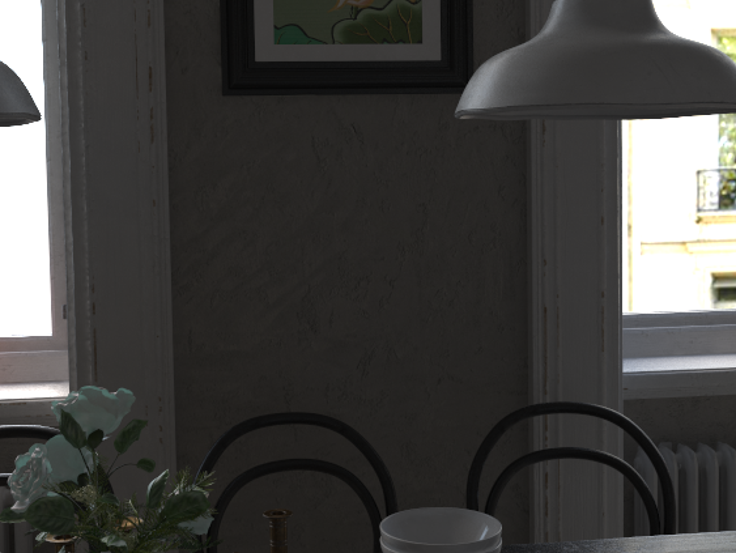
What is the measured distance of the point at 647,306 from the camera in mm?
6706

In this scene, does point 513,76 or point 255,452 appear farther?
point 255,452

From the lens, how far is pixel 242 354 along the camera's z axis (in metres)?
2.38

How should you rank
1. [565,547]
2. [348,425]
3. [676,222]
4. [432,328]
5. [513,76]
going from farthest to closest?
[676,222] > [432,328] > [348,425] > [565,547] > [513,76]

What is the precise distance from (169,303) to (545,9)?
38.6 inches

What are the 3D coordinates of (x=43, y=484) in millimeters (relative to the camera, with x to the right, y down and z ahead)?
(-350, 224, 1251)

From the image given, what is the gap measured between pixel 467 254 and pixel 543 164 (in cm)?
25

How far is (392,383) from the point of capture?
244 centimetres

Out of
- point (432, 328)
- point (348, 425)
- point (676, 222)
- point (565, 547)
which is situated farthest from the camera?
point (676, 222)

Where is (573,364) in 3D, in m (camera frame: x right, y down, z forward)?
(0.43, 0.18, 2.47)

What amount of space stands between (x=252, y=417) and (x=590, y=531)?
79cm

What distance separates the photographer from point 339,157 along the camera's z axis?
93.6 inches

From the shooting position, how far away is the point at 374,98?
238 cm

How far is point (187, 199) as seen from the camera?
7.67ft

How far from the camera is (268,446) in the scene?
7.91ft

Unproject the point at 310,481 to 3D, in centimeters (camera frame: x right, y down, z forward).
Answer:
(-12, 43, 243)

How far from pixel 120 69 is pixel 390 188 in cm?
60

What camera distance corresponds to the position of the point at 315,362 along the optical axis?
2.41 meters

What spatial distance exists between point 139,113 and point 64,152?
0.17 metres

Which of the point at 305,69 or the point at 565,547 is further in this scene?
the point at 305,69

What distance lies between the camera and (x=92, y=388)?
4.44 feet

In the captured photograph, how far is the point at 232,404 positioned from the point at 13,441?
0.53 meters

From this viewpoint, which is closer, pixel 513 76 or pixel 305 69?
pixel 513 76
